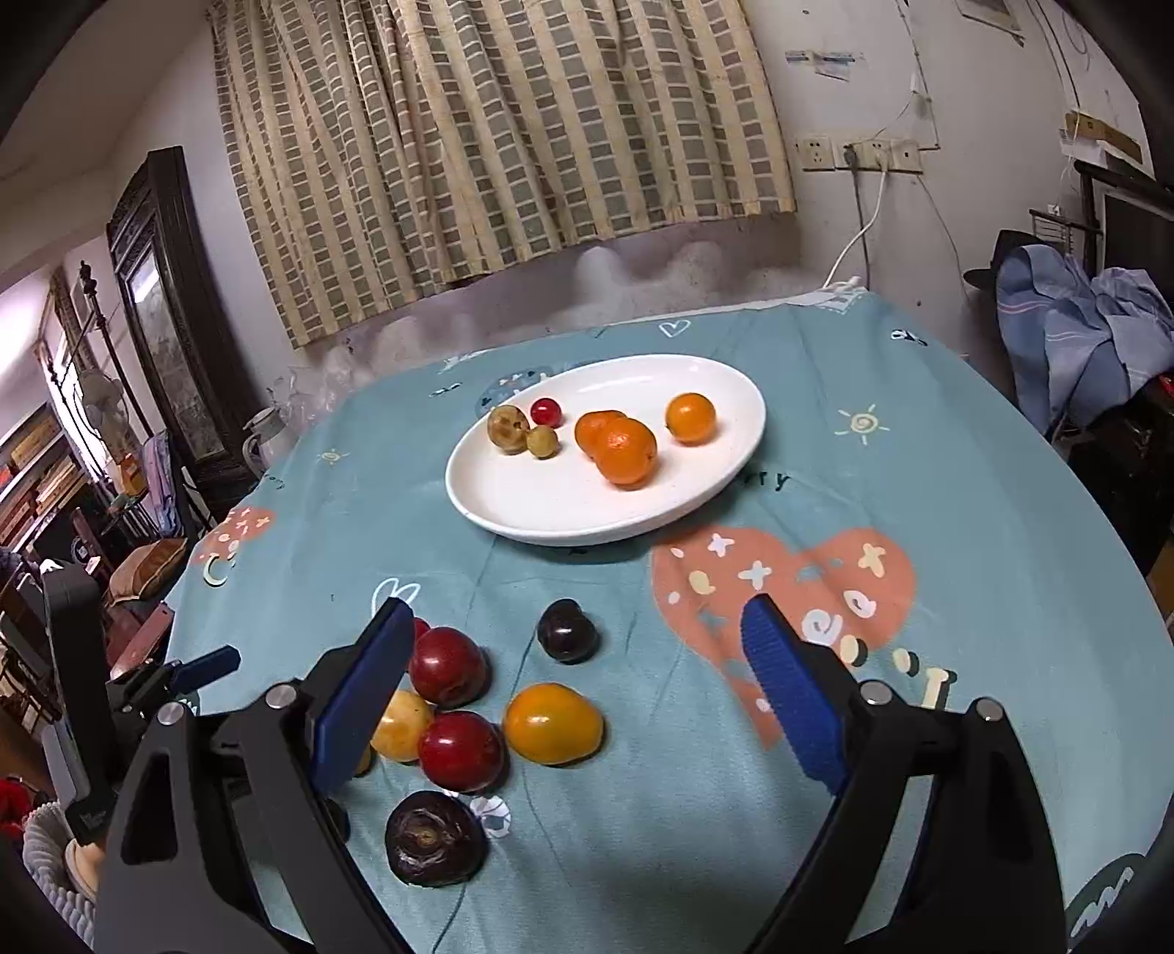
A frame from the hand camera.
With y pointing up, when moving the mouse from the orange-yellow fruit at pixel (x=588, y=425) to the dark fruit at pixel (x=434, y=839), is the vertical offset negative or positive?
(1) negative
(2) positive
1
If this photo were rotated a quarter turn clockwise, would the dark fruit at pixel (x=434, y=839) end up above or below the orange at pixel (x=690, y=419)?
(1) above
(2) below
1
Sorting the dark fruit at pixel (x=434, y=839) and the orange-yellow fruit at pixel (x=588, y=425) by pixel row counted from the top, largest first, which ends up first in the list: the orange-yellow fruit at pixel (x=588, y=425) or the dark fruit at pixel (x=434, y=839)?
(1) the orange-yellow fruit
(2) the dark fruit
2
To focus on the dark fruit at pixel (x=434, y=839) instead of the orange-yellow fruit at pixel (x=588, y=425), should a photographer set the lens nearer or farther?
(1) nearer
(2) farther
1
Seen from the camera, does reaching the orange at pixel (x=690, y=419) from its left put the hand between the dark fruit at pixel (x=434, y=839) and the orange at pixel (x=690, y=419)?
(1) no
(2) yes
2
